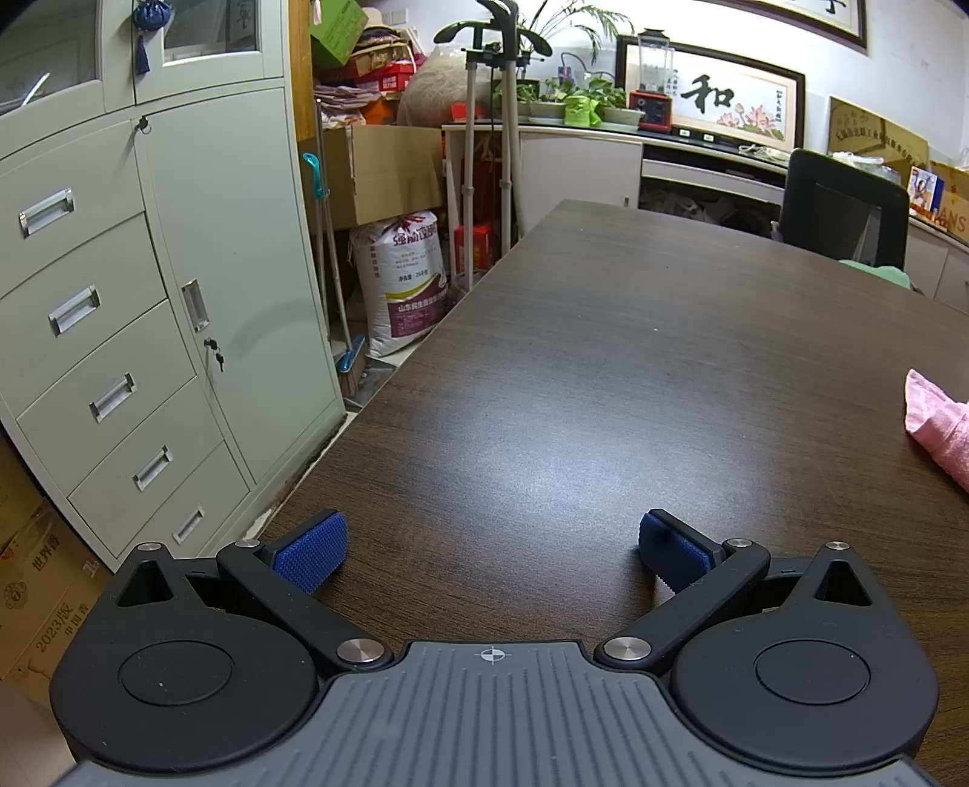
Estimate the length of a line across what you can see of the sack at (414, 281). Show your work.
Actual size ~ 31.4 cm
Edge pixels: (362, 291), (447, 276)
Apparent size = sqrt((447 - 362)**2 + (291 - 276)**2) = 86 px
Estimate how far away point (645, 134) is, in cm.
128.3
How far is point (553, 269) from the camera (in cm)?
34.7
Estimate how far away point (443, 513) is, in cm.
16.1
